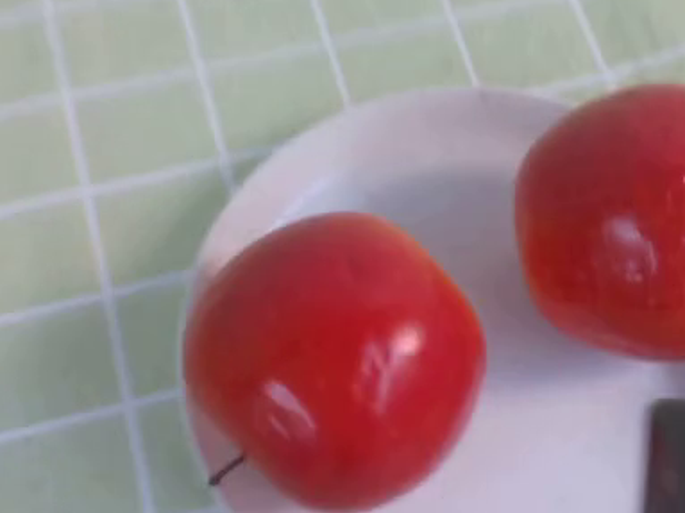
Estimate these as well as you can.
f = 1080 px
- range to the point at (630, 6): 41.0 centimetres.
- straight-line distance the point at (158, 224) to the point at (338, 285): 12.1 centimetres.
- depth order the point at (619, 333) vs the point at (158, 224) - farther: The point at (158, 224).
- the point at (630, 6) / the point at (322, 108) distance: 12.6 centimetres.
